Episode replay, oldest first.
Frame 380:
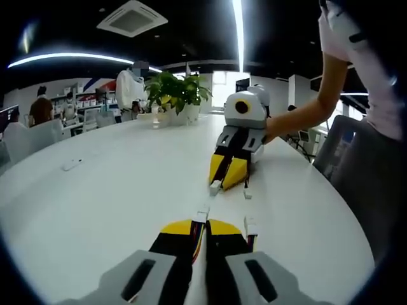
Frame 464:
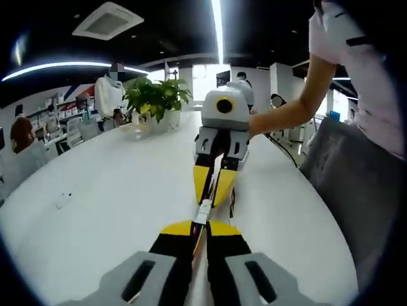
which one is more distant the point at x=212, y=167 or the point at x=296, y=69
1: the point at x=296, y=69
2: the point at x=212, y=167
1: the point at x=296, y=69
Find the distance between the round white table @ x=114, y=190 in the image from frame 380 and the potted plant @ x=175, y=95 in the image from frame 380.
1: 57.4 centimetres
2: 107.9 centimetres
1: 57.4 centimetres
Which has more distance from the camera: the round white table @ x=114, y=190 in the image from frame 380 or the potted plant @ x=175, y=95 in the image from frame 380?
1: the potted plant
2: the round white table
1: the potted plant
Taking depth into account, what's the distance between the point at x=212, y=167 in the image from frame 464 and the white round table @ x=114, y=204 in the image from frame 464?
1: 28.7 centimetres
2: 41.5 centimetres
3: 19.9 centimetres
3: 19.9 centimetres
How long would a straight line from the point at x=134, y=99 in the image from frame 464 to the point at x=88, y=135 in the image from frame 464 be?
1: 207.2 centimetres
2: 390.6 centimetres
1: 207.2 centimetres
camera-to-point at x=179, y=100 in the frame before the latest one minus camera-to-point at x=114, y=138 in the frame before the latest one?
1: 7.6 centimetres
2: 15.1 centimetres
2: 15.1 centimetres
